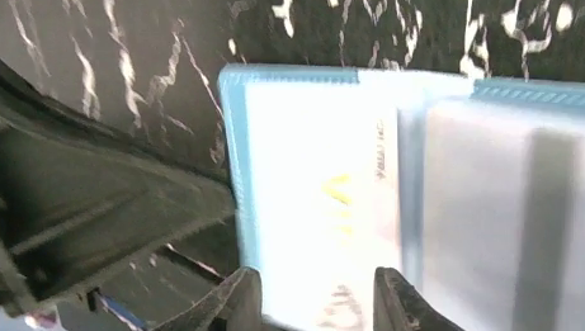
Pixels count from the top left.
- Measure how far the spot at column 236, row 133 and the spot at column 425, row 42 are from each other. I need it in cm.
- 7.8 cm.
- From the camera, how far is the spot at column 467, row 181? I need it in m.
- 0.151 m.
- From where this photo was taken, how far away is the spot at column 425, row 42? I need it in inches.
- 6.5 in.
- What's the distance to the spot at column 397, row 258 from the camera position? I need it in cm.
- 17.7 cm.
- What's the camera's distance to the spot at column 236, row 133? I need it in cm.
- 20.7 cm.
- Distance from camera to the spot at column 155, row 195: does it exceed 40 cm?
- No.
